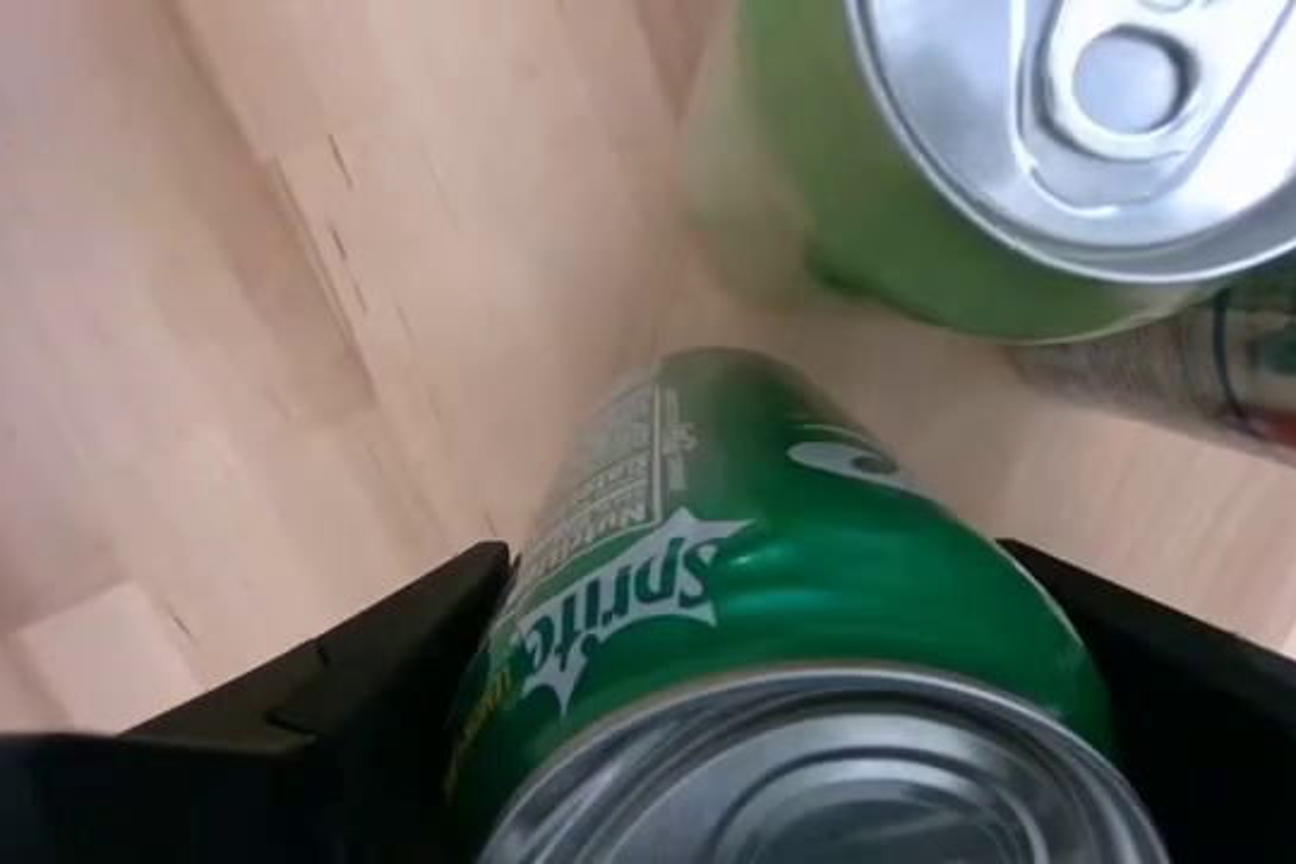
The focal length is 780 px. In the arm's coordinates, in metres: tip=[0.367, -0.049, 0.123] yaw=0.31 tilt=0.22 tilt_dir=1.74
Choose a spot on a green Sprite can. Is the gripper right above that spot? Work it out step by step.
Green Sprite can: pixel (759, 598)
Spot straight below the gripper: (758, 570)
Gap right in the image ≈ -0.006 m
Gap up in the image ≈ 0.013 m, ignoring height (the point only appears below the landing spot because of the viewpoint)
Image right, in the arm's axes = (cos(yaw), sin(yaw)) = (cos(0.31), sin(0.31)) = (0.952, 0.305)
Image up, in the arm's axes = (-sin(yaw), cos(yaw)) = (-0.305, 0.952)
Move = gap right × image right + gap up × image up = -0.006 × (0.952, 0.305) + 0.013 × (-0.305, 0.952) = (-0.010, 0.011) m
Goal = tip + move = (0.367, -0.049) + (-0.010, 0.011) = (0.357, -0.038) m
Distance to move = √((-0.010)² + 0.011²) = 0.015 m
Lined up (within 0.02 m)? 0.015 < 0.02, so yes
